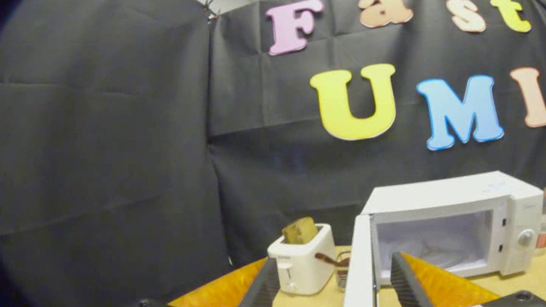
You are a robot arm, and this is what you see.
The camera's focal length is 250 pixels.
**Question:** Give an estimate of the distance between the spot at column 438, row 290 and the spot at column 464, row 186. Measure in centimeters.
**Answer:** 57 centimeters

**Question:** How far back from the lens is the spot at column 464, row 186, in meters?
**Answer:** 0.47 meters

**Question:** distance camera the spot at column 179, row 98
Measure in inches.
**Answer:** 37 inches

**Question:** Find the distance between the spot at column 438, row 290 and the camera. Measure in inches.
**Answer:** 3 inches

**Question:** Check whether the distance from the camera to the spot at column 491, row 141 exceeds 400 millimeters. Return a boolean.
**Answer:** true

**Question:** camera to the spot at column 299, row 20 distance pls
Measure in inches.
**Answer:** 40 inches

